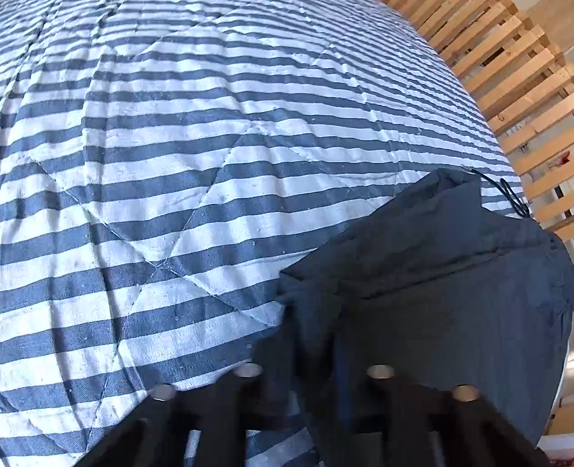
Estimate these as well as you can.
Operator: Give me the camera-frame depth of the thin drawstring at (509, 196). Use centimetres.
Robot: Around 29.1 centimetres.
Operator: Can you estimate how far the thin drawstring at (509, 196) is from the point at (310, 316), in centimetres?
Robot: I get 36.2 centimetres.
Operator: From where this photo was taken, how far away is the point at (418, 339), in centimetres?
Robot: About 13.3 centimetres from the camera.
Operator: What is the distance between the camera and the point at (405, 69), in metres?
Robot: Around 0.296 metres.
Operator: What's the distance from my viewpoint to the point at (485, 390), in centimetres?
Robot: 13.6 centimetres, roughly.
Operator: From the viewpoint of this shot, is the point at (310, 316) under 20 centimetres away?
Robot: Yes
